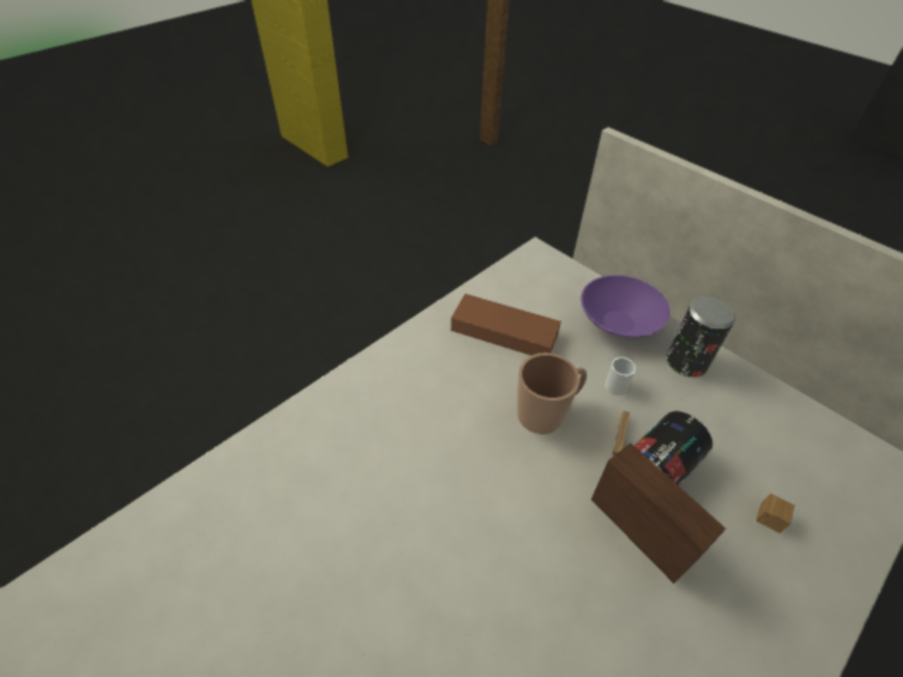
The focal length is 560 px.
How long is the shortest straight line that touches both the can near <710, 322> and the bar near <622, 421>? 12.6 centimetres.
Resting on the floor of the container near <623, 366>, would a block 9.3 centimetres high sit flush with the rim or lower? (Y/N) N.
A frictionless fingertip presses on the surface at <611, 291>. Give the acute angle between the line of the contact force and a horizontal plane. 46°.
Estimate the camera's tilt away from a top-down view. 42°.
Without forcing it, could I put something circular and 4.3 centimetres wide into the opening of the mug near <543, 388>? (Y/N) Y.
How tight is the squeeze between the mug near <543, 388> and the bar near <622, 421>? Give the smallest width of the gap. 7.0 centimetres.
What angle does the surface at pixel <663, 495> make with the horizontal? 0°.
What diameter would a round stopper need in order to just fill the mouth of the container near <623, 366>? 3.2 centimetres.
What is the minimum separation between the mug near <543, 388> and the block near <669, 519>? 9.9 centimetres.
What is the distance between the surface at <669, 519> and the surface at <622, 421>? 21.2 centimetres.
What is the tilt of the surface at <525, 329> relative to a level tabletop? 0°.
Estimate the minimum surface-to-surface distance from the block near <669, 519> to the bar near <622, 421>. 4.3 centimetres.
